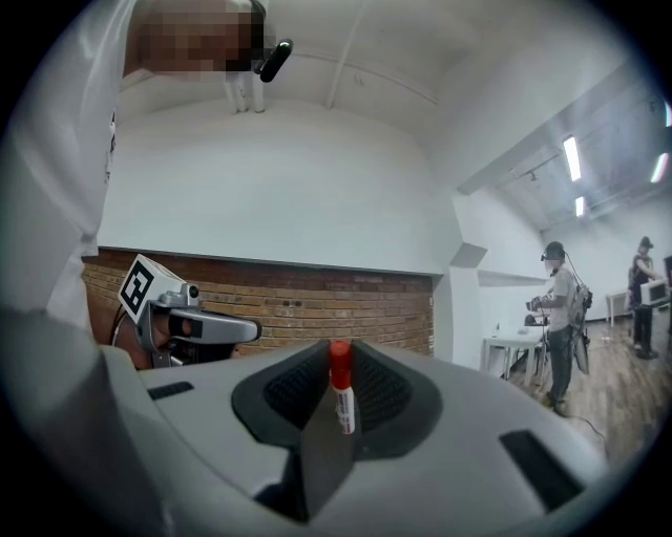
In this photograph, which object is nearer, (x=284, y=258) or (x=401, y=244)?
(x=284, y=258)

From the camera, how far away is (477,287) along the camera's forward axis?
3.682 ft

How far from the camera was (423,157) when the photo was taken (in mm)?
1436

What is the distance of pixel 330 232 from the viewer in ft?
3.07

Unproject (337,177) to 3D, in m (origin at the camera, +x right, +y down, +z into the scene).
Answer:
(-0.015, -0.613, 1.044)

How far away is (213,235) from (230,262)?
19.8 centimetres

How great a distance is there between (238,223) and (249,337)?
0.86 m

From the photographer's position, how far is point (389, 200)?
1122 mm

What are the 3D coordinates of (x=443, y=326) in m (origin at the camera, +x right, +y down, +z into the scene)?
(0.816, 0.495, 1.065)

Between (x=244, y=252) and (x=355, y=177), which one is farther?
(x=355, y=177)

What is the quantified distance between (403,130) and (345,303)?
207.4cm

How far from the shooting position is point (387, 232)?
3.451 feet

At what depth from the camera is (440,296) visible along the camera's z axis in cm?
113.7

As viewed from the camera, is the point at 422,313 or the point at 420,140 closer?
the point at 422,313

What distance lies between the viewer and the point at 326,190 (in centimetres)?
99.4

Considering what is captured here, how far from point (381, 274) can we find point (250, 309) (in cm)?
90.0

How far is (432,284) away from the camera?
123.2cm
